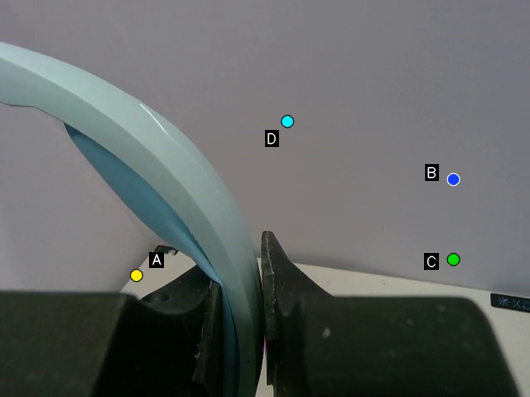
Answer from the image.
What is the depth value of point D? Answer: The camera depth at point D is 60.6 cm.
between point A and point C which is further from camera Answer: In this photo, of point A and point C, the more distant one is point A.
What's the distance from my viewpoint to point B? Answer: The depth of point B is 54.5 cm.
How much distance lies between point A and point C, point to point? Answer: Measured point to point, point A and point C are 91.7 cm apart.
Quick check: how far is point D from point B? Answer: As the crow flies, point D to point B is 30.4 cm.
